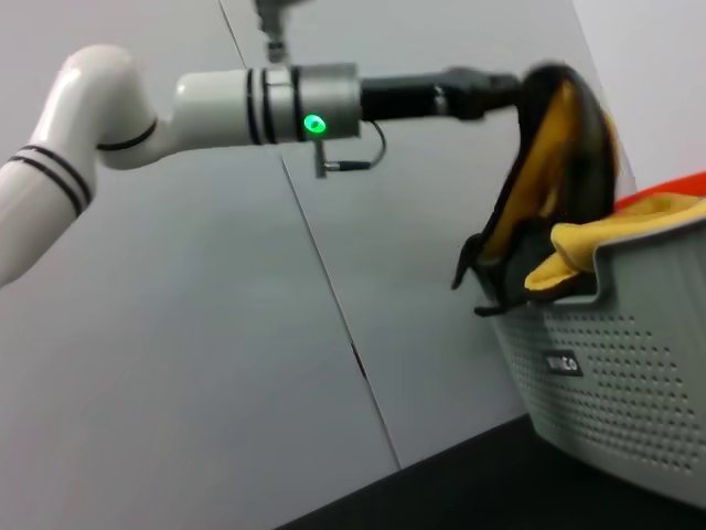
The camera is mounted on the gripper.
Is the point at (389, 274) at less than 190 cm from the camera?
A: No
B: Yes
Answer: B
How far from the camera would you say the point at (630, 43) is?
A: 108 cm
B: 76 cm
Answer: B
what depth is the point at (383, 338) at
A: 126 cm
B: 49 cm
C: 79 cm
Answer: C
